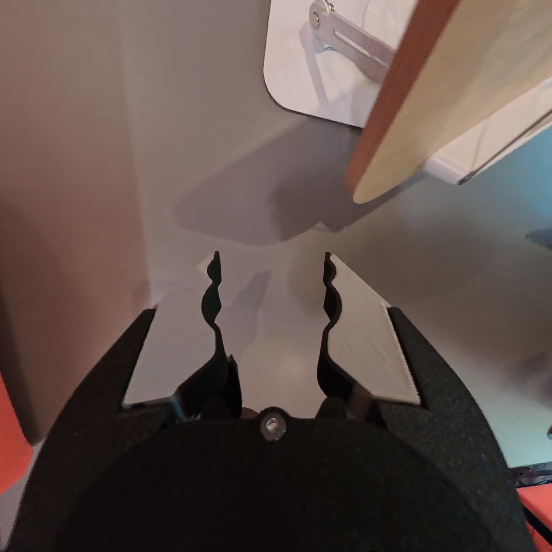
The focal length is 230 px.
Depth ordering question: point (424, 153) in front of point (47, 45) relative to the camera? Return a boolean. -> true
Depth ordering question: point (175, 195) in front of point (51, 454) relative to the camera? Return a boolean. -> false
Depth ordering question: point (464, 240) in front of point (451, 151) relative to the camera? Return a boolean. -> false
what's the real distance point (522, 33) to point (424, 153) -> 5.4 cm
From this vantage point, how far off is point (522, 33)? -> 6.9 cm
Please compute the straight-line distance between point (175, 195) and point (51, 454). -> 21.1 cm
